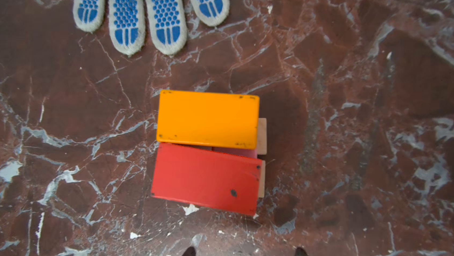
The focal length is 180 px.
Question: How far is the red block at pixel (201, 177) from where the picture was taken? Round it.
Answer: 10 cm.

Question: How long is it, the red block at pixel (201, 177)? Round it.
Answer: 6 cm.

